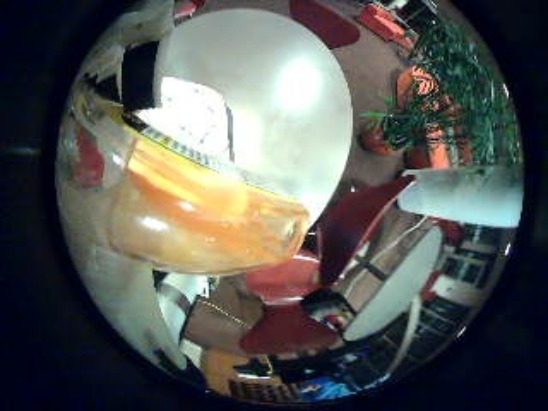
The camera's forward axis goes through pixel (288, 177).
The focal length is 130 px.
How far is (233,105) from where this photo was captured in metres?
0.26

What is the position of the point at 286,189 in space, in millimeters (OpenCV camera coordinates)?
(-11, 36, 272)

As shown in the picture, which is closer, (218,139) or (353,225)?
(218,139)

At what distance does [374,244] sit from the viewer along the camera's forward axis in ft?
4.65

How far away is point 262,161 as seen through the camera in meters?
0.26

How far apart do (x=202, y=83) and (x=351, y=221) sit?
2.037 feet

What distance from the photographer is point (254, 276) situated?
602 millimetres

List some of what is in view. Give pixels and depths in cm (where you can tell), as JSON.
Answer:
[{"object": "round white table", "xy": [274, 112], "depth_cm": 27.4}, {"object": "green plant", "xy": [454, 95]}]

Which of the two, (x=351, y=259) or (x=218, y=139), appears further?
(x=351, y=259)

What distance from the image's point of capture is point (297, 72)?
0.29 metres

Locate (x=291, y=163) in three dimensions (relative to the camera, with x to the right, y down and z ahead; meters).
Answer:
(0.000, -0.019, 0.276)

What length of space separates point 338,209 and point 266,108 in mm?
519

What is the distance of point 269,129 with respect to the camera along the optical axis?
27.0 centimetres

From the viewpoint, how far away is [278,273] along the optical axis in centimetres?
62.7

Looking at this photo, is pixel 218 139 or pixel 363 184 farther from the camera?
pixel 363 184

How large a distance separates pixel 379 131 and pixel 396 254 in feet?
6.79

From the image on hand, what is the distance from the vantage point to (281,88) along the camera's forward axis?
0.28m

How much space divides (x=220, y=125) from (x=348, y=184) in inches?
48.78
